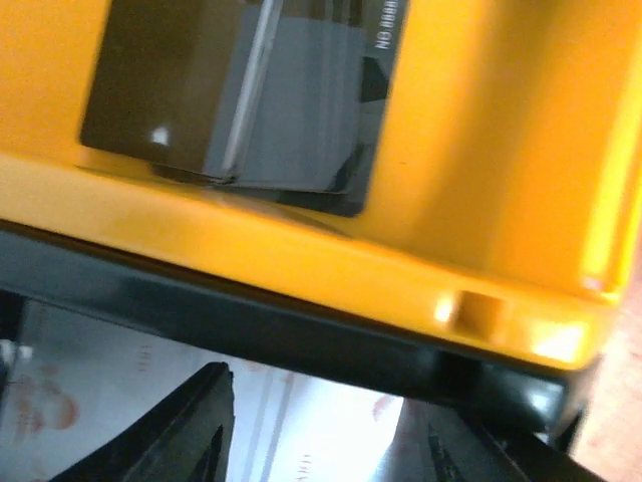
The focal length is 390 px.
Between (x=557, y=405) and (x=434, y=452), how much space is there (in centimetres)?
3.1

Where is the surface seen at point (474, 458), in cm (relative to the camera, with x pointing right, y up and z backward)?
(2.5, -3.4, -6.1)

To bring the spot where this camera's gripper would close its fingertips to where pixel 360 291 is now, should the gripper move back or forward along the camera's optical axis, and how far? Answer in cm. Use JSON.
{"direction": "back", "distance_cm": 2.9}

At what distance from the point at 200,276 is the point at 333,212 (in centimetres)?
7.0

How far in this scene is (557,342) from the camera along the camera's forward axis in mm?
64

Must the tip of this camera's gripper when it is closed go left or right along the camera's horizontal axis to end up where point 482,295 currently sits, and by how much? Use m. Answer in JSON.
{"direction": "right", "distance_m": 0.027}

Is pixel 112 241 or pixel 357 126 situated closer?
pixel 112 241

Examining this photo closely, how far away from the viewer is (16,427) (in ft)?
0.45

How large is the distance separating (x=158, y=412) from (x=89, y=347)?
8.6cm

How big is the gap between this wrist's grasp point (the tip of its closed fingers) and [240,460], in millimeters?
69

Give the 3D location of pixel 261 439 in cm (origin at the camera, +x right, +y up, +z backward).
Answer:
(-2.0, -7.0, -13.9)

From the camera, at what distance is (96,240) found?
0.07 m

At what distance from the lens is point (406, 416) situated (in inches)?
5.39

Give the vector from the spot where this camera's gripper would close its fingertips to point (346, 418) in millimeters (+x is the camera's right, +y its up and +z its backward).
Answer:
(9, -27, -43)

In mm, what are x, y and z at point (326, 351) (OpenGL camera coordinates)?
(1, -18, -64)

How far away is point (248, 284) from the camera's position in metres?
0.07

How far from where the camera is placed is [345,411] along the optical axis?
0.14m

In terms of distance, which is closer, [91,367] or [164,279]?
[164,279]

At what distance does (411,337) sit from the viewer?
0.06 metres

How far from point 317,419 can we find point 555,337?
0.315 ft

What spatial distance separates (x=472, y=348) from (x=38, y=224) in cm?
7.7

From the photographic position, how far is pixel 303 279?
0.07m

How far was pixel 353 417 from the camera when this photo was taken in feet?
0.45

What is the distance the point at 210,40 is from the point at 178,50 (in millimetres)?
11
